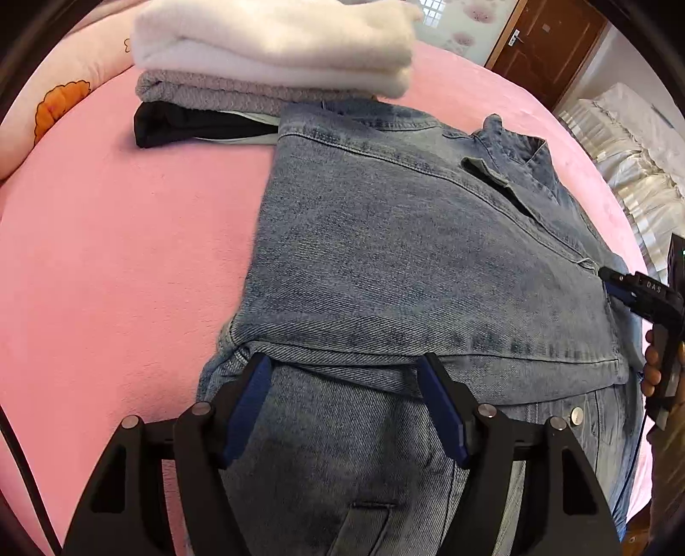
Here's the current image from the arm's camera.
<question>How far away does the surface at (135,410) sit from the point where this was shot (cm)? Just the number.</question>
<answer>9.2</answer>
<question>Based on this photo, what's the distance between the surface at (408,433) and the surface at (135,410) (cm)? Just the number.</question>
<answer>14.1</answer>
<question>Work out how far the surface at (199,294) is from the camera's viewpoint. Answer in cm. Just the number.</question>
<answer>12.9</answer>
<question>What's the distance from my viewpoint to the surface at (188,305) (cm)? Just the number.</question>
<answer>12.6</answer>
